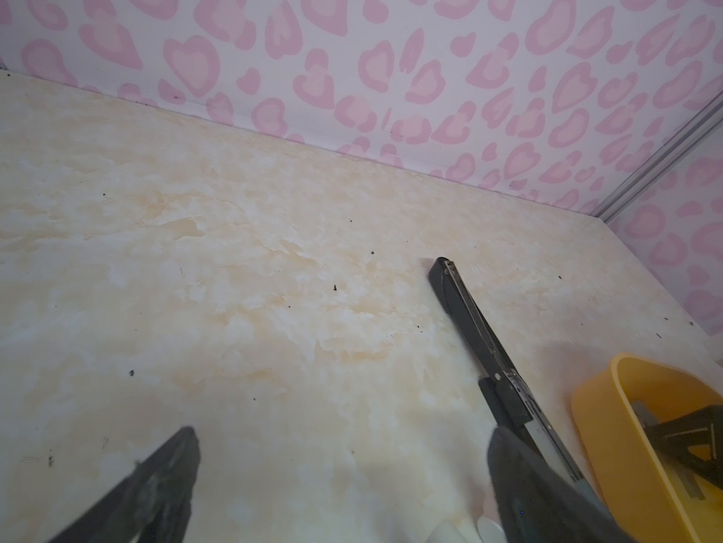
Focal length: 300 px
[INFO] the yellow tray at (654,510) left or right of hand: Right
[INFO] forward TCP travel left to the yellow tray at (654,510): 65 mm
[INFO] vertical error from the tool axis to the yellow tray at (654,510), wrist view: 167 mm down
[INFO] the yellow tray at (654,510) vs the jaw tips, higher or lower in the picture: Lower
